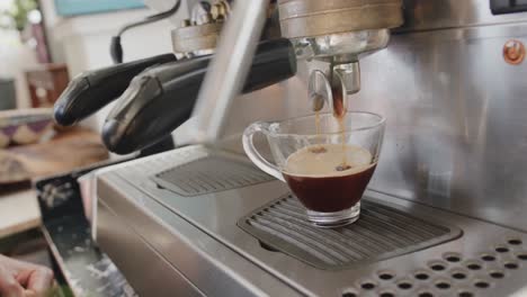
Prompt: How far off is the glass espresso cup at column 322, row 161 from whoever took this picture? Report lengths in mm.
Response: 493 millimeters.

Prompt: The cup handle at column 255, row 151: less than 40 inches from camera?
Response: Yes.

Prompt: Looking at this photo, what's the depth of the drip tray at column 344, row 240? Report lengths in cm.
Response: 48.2 centimeters.

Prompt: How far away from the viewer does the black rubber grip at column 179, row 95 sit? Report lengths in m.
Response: 0.449 meters.

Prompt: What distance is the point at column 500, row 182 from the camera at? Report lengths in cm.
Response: 48.6 centimeters.

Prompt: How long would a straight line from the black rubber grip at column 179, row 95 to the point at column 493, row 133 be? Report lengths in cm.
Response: 18.9 centimeters.

